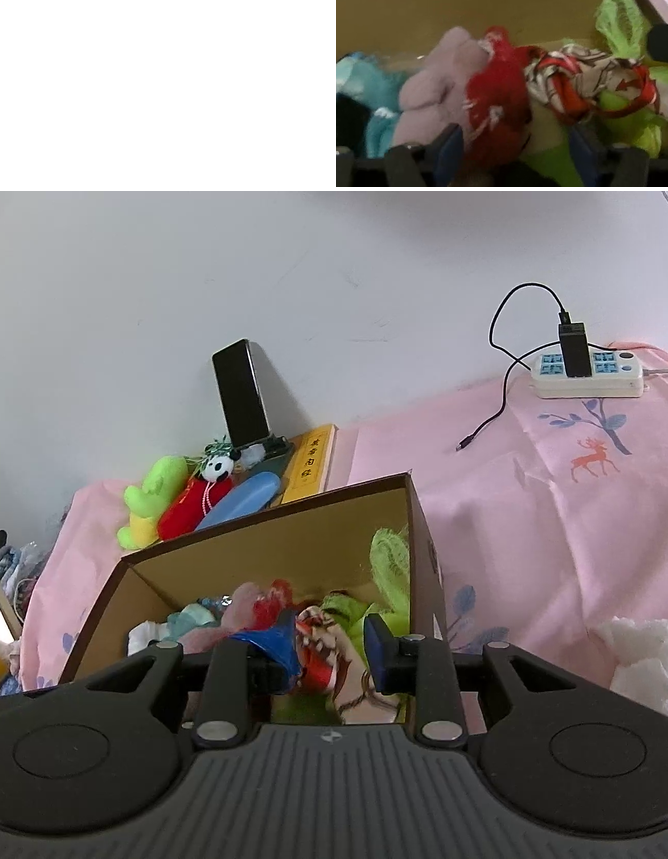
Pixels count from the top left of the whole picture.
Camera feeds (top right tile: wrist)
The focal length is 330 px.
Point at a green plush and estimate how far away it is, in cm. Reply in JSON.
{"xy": [555, 172], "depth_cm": 19.0}
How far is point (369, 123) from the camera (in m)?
0.198
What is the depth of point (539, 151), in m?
0.196
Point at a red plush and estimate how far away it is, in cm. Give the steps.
Location: (495, 102)
Edge pixels: (465, 98), (529, 98)
Size in pixels = 529 − 465 = 64 px
True size ≈ 3.9 cm
Depth = focal length × true size / size in pixels = 330 × 3.9 / 64 = 20.1 cm
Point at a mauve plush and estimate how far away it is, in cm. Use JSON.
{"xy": [431, 93], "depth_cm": 19.3}
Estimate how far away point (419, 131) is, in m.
0.173
